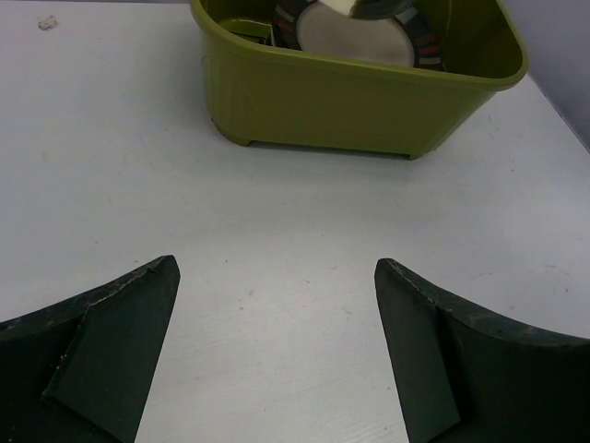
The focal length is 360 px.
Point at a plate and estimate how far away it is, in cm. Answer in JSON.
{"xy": [306, 25], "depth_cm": 45.6}
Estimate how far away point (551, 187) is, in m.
0.567
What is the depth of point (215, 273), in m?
0.395
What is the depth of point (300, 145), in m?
0.501
